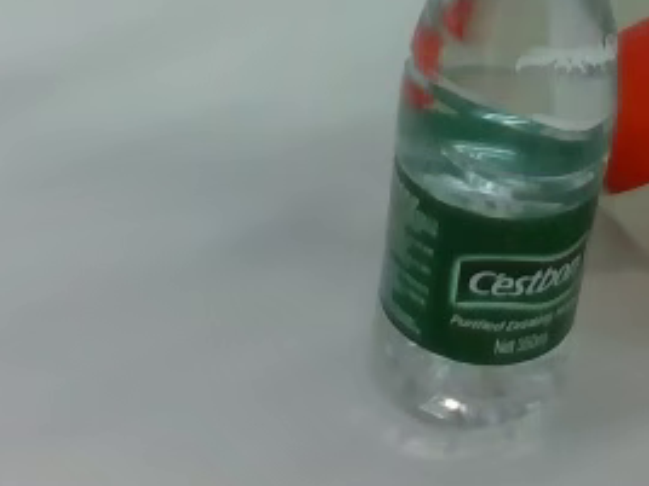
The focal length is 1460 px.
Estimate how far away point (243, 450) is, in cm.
45.6
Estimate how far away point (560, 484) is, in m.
0.420
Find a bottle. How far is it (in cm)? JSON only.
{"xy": [509, 68], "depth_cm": 38.4}
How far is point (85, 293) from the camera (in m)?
0.556
